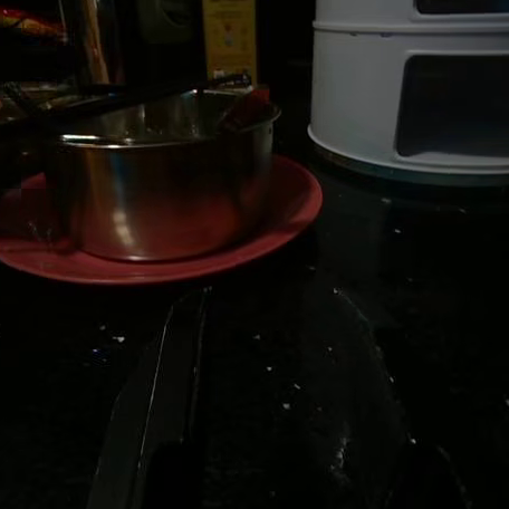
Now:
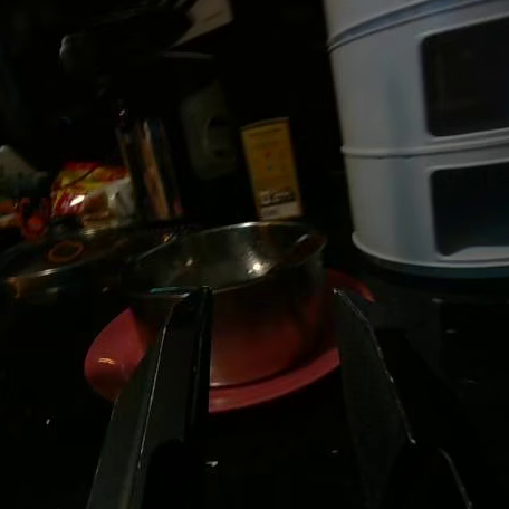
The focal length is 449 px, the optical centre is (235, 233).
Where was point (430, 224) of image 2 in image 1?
[394, 119]
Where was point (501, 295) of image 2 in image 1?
[452, 202]
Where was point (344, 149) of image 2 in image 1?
[316, 22]
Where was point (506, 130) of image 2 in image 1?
[500, 17]
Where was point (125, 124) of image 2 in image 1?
out of view
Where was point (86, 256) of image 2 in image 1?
[7, 113]
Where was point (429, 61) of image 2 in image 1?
out of view
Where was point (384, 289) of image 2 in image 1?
[333, 184]
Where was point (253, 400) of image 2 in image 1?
[174, 277]
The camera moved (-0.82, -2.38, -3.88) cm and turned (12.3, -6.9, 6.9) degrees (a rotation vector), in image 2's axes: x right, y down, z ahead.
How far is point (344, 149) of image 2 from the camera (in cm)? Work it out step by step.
In image 1: (316, 22)
Lens distortion: small
With the camera's turn undone = (316, 22) rotated by (-12.3, 6.9, -6.9) degrees = (346, 116)
Parallax in y = 116 - 149 = -33 px
Pixels from centre = 116 - 233 = -117 px
Depth = (focal length * move down - pixels from centre * move ahead) / parallax = (449 * (-2.38) - (-117) * (-3.88)) / (-33) = (-1068.62 - 453.96) / (-33) = -1522.58 / (-33) = 46.1 cm
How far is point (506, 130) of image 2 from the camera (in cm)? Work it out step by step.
In image 1: (500, 17)
Lens distortion: small
With the camera's turn undone = (500, 17) rotated by (-12.3, 6.9, -6.9) degrees = (529, 82)
Parallax in y = 82 - 130 = -48 px
Pixels from centre = 82 - 233 = -151 px
Depth = (focal length * move down - pixels from centre * move ahead) / parallax = (449 * (-2.38) - (-151) * (-3.88)) / (-48) = (-1068.62 - 585.88) / (-48) = -1654.5 / (-48) = 34.5 cm
